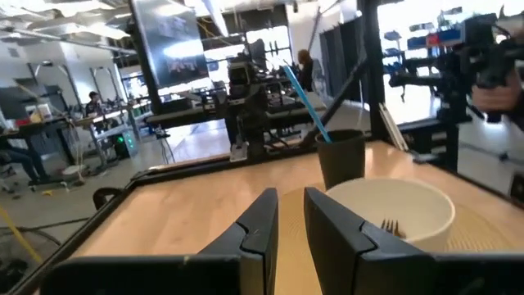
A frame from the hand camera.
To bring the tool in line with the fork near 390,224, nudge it right.
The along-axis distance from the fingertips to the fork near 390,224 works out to 8.5 inches.
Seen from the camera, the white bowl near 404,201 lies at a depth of 14.2 inches.
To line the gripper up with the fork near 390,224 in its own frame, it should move 6.5 inches to the right and 6.6 inches down.
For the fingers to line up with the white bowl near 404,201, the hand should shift 7.1 inches to the right.
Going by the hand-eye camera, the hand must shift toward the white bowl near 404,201 down.
